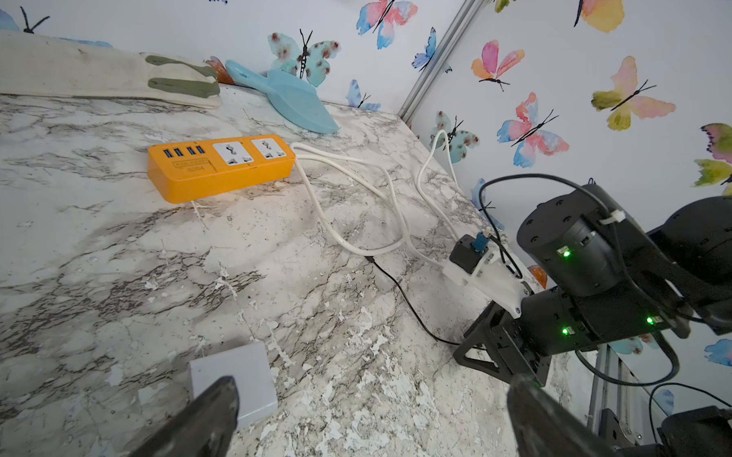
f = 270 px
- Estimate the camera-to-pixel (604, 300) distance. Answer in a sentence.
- The estimated depth of pixel (604, 300) from the camera is 8.1 inches.
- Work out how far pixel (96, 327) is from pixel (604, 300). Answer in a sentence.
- The 3D distance between pixel (96, 327) and pixel (604, 300) comes to 14.8 inches.
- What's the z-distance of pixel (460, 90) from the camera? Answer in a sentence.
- The range from the camera to pixel (460, 90) is 28.8 inches.
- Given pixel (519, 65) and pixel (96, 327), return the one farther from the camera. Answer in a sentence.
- Of pixel (519, 65) and pixel (96, 327), the camera is farther from pixel (519, 65).
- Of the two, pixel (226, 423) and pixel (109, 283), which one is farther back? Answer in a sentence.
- Between pixel (226, 423) and pixel (109, 283), the greater distance from the camera belongs to pixel (109, 283).
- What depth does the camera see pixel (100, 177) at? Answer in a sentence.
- From the lens, pixel (100, 177) is about 10.3 inches away.
